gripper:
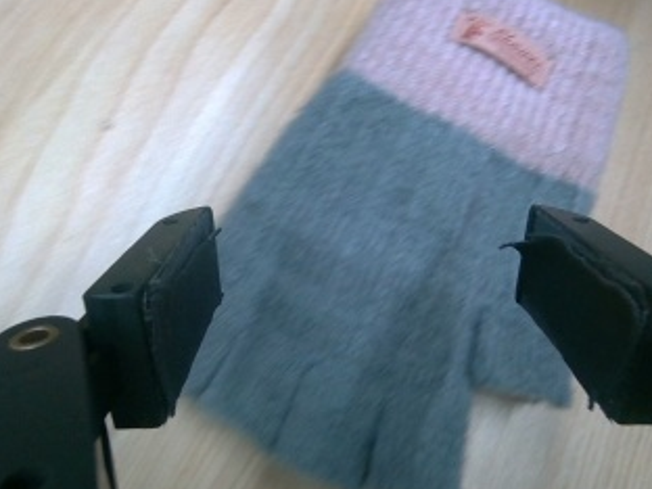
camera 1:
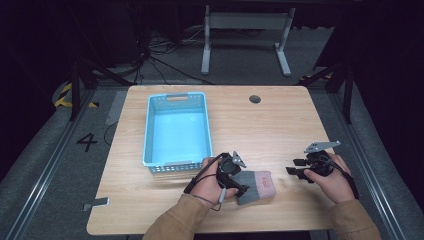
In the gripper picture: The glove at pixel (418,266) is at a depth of 14.5 centimeters.
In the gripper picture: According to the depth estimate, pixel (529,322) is 14.1 centimeters from the camera.
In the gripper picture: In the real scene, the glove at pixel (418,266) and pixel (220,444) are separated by 7.9 centimeters, point to point.
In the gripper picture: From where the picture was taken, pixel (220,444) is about 12.8 centimeters away.
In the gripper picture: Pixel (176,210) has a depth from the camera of 14.7 centimeters.
